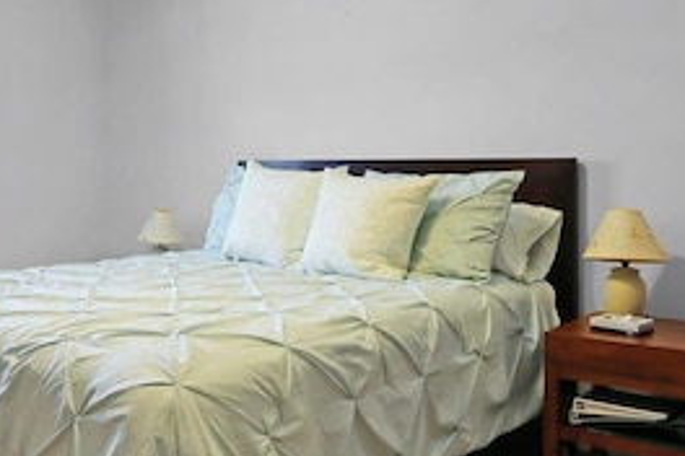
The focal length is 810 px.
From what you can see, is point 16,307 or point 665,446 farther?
point 665,446

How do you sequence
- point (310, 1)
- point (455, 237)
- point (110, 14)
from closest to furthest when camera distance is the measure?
point (455, 237) → point (310, 1) → point (110, 14)

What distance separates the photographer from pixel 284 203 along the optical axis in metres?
3.42

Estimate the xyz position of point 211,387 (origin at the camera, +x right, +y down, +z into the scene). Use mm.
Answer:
(-281, 334, 1712)

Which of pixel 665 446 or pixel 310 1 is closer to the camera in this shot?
pixel 665 446

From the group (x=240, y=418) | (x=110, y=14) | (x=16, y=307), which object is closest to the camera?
(x=240, y=418)

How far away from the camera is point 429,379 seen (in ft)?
8.02

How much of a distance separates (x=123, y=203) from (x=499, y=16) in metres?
2.48

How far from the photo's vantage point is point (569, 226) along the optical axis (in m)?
3.38

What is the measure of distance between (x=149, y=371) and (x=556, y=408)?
5.00 ft

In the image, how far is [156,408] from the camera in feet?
5.25

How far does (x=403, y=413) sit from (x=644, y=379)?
2.62 ft

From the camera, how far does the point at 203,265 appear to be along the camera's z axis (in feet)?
10.7

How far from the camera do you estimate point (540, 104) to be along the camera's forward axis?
11.4 ft

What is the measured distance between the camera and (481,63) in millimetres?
3576

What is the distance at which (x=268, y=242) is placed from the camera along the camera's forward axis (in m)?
3.35

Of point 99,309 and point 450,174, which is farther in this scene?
point 450,174

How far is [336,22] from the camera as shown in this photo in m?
3.94

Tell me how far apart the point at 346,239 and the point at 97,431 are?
5.24 feet

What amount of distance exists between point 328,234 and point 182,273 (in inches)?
22.5

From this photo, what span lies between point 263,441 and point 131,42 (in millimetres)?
3546

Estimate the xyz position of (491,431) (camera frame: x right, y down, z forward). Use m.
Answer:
(0.44, 0.63, 2.75)

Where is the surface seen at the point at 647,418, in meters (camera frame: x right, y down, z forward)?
(0.88, 0.56, 2.71)
